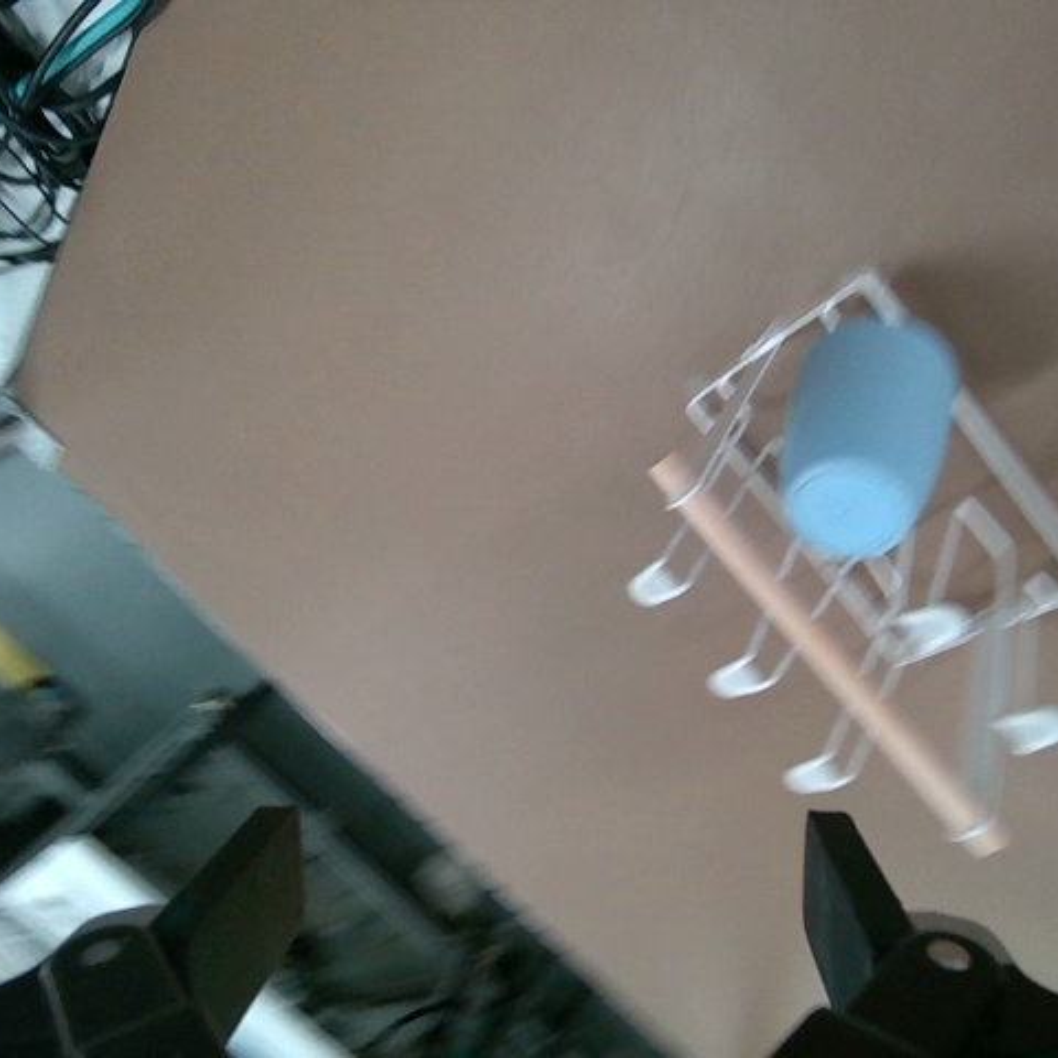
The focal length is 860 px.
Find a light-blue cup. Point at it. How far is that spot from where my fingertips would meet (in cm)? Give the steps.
Where the fingertips would meet: pixel (552, 861), depth: about 16.4 cm
Light-blue cup: pixel (865, 441), depth: about 34.2 cm
Forward = object depth - fingertip depth = 34.2 - 16.4 = 17.8 cm
Right of the fingertips: about 11.4 cm
Down from the fingertips: about -10.1 cm
Straight-line distance = sqrt(forward^2 + right^2 + down^2) = sqrt(17.8^2 + 11.4^2 + (-10.1)^2) = 23.4 cm
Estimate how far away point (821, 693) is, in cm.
63.4
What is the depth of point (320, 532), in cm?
75.3
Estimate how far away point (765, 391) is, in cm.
51.3
